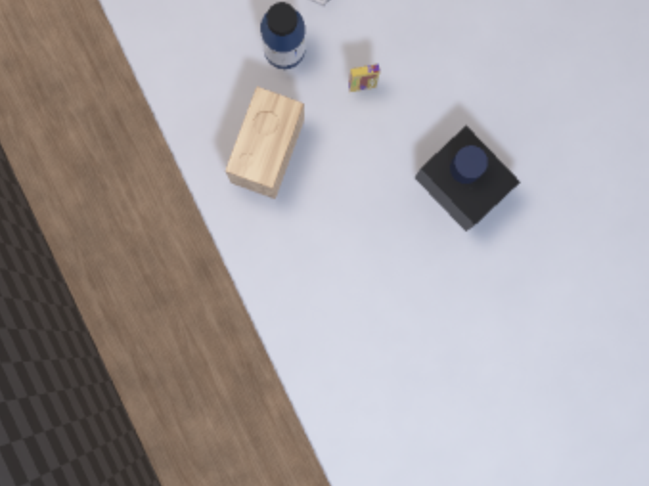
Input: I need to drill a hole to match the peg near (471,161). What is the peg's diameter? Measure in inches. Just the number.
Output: 1.3
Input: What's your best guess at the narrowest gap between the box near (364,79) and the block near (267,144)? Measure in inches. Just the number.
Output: 2.3
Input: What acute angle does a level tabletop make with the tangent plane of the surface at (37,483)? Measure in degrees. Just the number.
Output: 90
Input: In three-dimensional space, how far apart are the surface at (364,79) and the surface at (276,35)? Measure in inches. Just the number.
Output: 4.2
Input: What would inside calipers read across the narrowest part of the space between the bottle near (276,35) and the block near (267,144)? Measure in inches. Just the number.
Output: 1.7
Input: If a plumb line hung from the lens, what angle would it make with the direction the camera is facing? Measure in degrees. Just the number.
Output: 6
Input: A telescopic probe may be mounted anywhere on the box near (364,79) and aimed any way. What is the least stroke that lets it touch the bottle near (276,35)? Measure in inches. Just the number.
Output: 2.2
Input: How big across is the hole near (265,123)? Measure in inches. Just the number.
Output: 1.0
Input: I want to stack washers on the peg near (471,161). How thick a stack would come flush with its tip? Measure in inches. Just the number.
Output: 1.4
